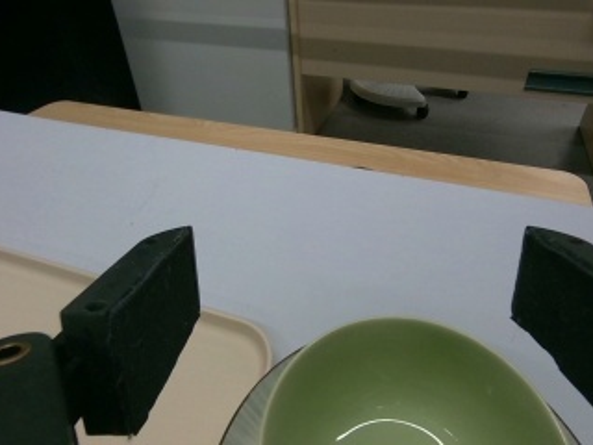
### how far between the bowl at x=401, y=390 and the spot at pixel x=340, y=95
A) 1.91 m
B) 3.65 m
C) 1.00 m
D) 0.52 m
A

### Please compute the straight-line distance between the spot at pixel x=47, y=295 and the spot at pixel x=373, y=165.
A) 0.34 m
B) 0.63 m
A

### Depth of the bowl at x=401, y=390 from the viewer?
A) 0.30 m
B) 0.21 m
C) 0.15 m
B

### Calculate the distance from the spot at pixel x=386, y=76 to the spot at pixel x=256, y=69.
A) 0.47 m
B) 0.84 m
A

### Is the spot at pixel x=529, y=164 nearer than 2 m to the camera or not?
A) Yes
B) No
A

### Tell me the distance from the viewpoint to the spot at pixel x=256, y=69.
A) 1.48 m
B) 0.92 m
A

